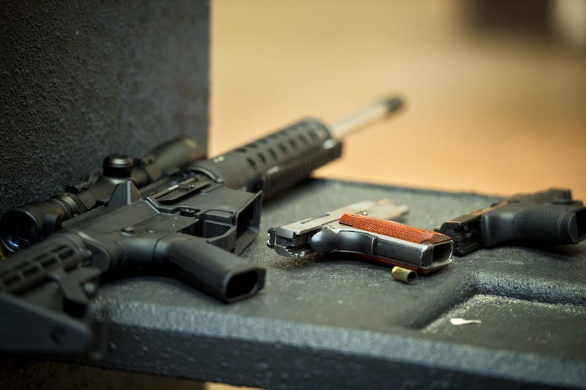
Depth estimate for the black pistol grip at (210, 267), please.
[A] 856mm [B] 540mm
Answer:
[A]
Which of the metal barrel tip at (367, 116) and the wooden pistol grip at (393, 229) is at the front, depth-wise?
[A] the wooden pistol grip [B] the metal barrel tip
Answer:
[A]
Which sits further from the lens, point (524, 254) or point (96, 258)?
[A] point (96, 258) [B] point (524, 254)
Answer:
[B]
